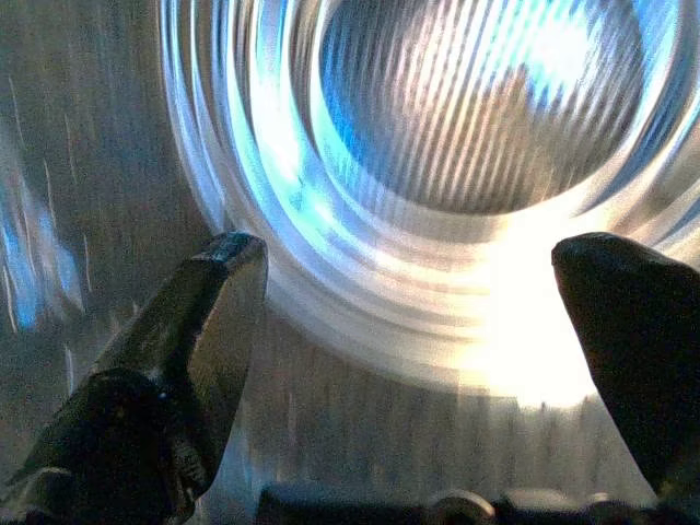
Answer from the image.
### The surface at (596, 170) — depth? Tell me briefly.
Close to 0.430 m.

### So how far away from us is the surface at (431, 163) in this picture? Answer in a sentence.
The surface at (431, 163) sits about 0.457 m away.

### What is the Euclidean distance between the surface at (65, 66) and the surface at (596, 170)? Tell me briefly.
~0.471 m

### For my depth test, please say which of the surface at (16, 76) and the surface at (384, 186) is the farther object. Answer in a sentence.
The surface at (384, 186) is the farther one.

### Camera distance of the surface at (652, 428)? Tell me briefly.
Depth: 0.070 m.

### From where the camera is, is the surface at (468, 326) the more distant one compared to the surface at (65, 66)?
Yes.

